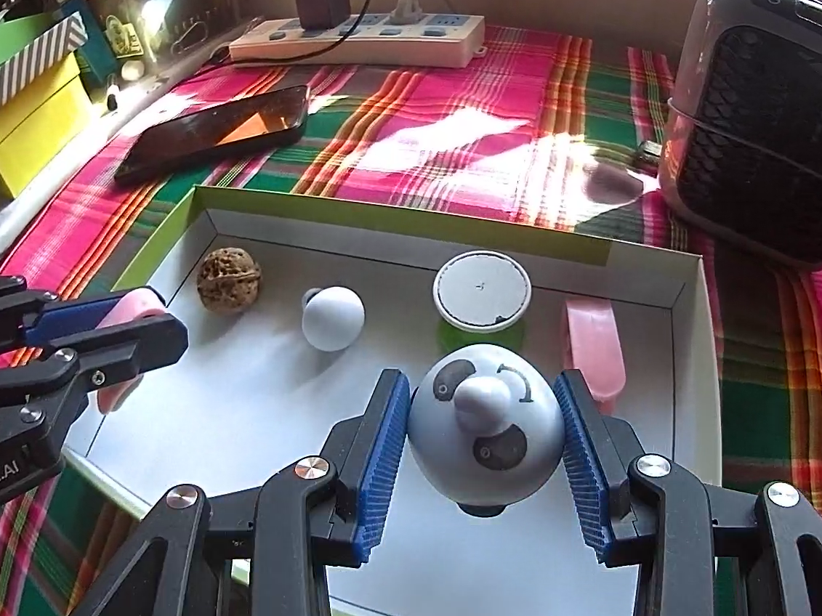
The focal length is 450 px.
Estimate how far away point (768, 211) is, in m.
0.18
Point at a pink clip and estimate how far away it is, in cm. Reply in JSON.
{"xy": [594, 341], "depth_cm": 15.0}
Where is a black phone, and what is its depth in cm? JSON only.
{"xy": [219, 132], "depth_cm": 27.3}
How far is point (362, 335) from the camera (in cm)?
17.9
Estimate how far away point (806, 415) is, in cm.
14.9
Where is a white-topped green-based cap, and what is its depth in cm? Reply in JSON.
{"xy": [481, 292], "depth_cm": 15.3}
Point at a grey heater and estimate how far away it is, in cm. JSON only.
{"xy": [780, 123], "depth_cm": 15.3}
